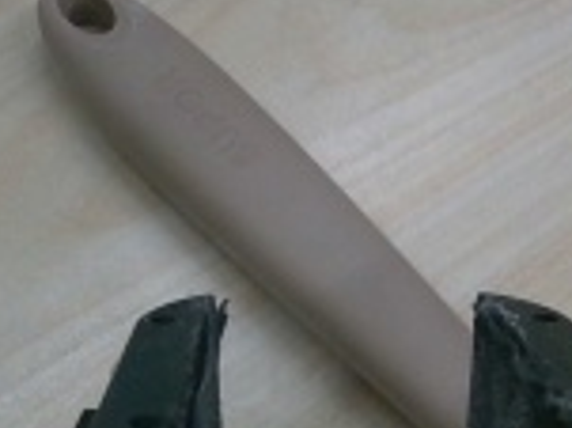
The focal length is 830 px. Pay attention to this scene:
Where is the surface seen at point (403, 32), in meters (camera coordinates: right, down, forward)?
(0.025, -0.038, 0.182)

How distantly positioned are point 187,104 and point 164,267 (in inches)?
1.19

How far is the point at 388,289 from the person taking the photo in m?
0.14

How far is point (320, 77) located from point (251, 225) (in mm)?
43

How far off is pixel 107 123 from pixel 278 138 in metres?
0.03

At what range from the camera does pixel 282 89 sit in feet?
0.57

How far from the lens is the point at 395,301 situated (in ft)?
0.47

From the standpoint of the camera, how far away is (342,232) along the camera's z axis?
0.15m

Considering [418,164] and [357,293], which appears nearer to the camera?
[357,293]

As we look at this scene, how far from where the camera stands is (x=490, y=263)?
162mm

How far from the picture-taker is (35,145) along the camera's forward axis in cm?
16.1

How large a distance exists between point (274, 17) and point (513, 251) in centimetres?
7.0

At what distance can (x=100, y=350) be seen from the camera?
0.478 feet

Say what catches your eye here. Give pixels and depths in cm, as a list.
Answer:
- handle [236, 164]: 15.0 cm

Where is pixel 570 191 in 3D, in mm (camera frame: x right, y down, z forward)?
(58, -4, 170)

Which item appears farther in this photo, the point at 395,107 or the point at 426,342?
the point at 395,107

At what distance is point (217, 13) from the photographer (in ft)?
0.58
